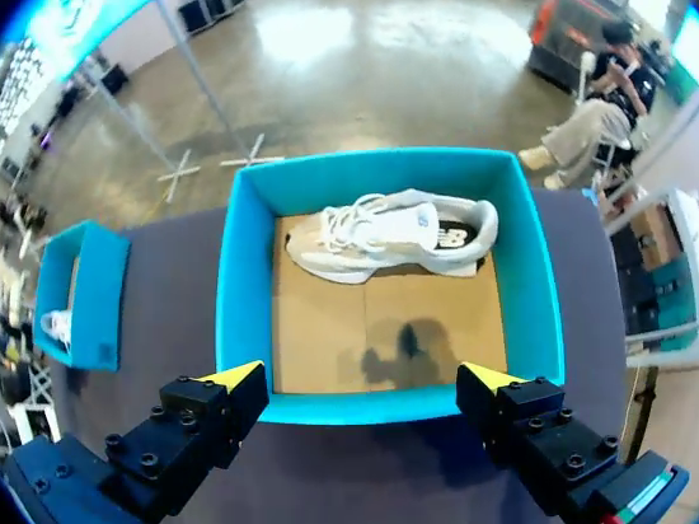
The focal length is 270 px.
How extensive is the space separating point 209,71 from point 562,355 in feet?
11.491

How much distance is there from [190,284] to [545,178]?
181.5 centimetres

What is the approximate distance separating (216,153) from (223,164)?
175 mm

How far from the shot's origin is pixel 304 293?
39.9 cm

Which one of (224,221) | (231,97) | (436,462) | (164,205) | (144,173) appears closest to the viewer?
(436,462)

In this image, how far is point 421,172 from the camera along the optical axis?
0.341 meters

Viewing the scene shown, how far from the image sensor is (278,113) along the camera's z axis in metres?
1.672

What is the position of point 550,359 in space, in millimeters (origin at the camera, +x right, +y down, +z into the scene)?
(225, 108, 223)

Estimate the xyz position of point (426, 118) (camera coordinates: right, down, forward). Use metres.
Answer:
(0.491, -0.943, 1.526)

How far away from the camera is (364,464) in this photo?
313 millimetres

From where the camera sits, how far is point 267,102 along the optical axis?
1.745 metres

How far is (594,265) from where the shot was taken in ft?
1.185

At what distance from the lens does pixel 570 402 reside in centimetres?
29.2

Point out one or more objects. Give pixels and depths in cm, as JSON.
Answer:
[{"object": "shoe", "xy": [384, 238], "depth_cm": 31.1}]

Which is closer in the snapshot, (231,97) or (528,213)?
(528,213)

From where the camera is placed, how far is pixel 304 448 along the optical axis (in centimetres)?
33.0

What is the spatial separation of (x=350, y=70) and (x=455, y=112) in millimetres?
943

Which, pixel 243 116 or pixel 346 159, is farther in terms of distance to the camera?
pixel 243 116
